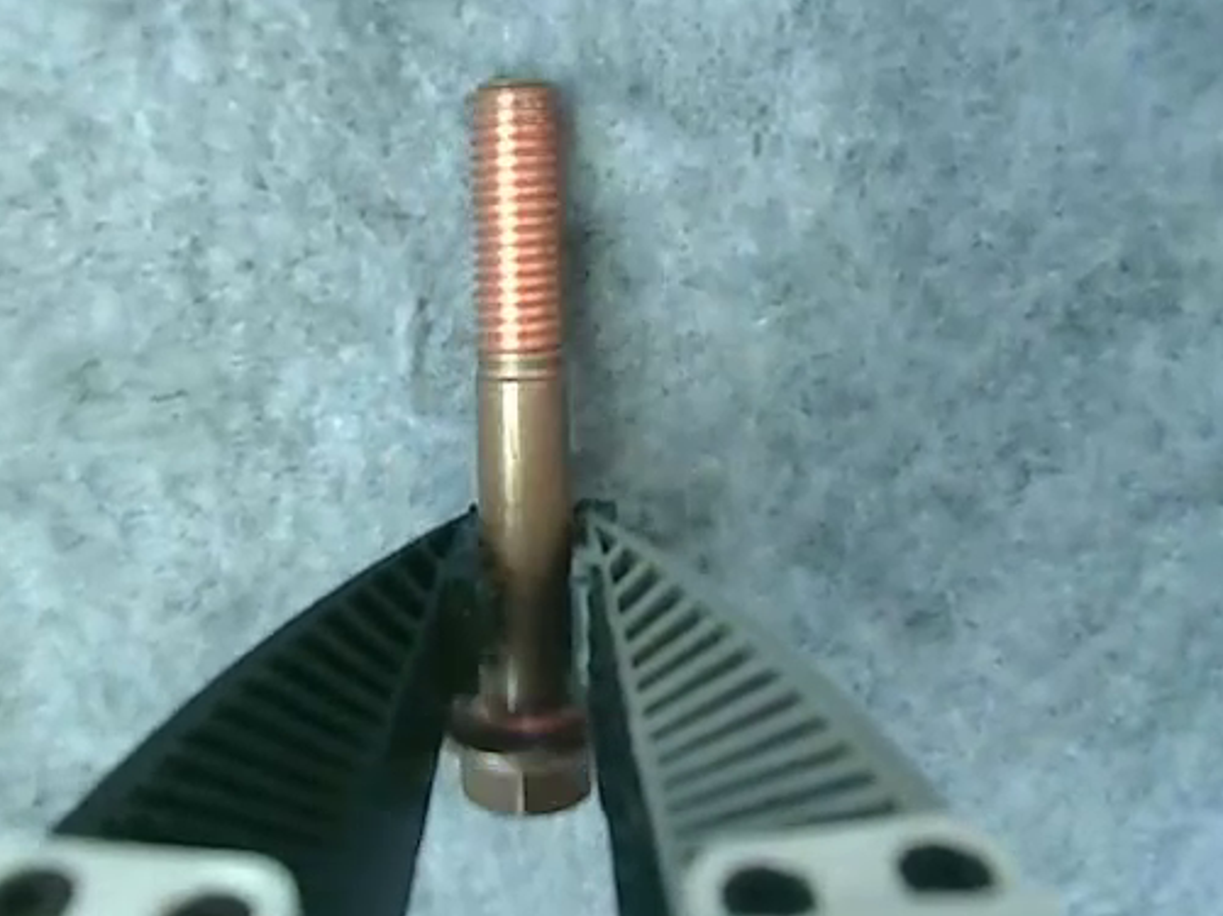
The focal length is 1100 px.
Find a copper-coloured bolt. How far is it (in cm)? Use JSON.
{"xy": [516, 120], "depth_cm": 11.0}
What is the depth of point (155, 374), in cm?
12.4
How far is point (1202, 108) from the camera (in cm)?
12.3
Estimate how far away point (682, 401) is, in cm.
13.2
